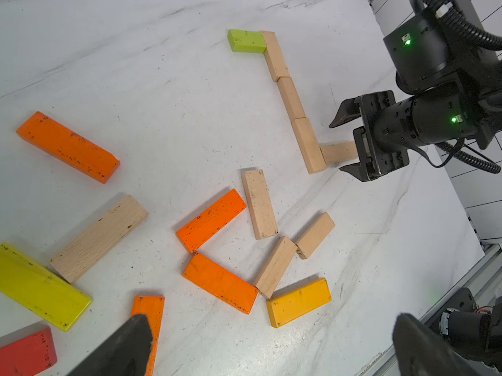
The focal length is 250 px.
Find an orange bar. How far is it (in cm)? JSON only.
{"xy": [195, 233], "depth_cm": 29.3}
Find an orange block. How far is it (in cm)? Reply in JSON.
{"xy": [41, 131], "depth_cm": 25.6}
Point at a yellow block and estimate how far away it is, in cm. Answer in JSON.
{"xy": [299, 302], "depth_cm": 32.4}
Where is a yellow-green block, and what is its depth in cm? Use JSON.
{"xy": [6, 269], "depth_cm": 21.6}
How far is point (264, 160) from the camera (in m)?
0.382
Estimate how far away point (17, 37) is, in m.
0.282
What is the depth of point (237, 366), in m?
0.285
